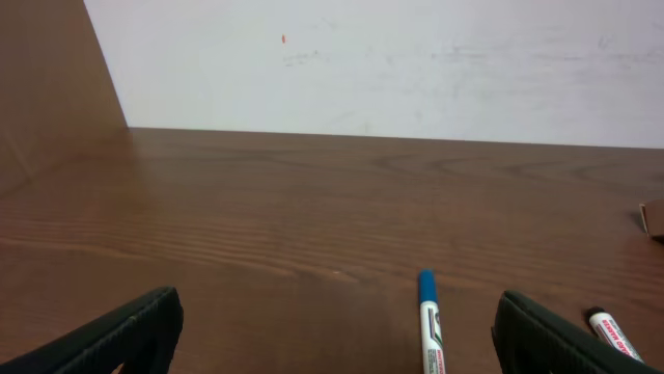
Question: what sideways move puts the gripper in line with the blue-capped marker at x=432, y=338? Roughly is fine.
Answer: 7 cm to the right

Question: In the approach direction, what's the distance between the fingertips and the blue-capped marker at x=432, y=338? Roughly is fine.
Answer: about 10 cm

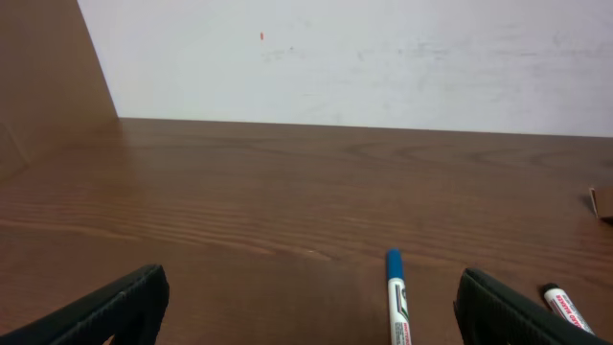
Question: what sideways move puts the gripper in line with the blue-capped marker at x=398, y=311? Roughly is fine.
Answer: 7 cm to the right

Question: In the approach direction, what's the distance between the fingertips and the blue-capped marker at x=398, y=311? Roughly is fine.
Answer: about 10 cm

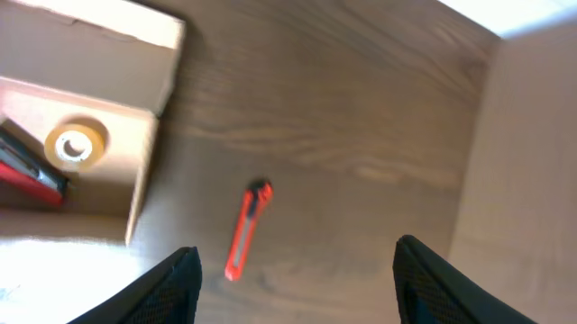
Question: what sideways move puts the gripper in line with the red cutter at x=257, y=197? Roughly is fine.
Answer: 4 cm to the left

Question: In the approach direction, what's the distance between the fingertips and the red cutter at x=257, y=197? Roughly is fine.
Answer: about 30 cm

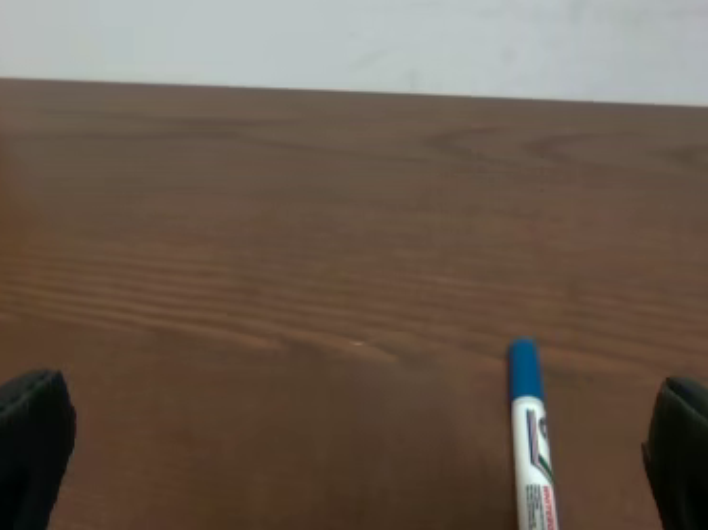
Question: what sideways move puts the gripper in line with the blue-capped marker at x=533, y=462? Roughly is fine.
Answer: 7 cm to the right

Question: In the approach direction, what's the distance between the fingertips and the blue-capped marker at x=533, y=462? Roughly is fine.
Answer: about 11 cm

